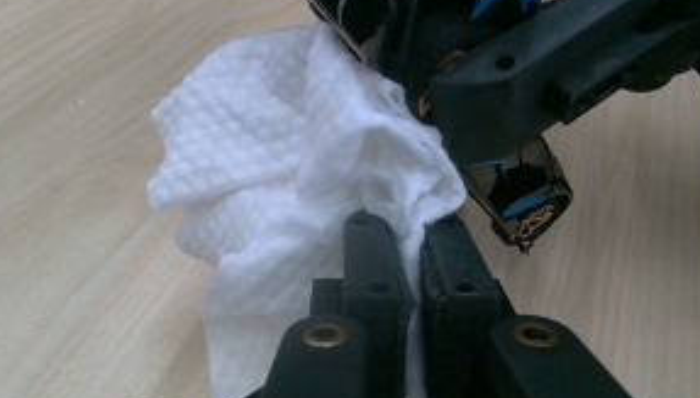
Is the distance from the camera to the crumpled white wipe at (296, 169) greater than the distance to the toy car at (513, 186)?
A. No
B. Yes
A

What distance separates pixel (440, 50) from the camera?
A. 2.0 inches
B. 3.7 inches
B

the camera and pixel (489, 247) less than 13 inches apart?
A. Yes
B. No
A

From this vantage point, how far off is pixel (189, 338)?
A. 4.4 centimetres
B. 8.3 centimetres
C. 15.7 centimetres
C

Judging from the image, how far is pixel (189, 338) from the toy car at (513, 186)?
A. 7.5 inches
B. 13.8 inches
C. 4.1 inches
C

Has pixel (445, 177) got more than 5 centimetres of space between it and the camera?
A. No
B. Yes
B

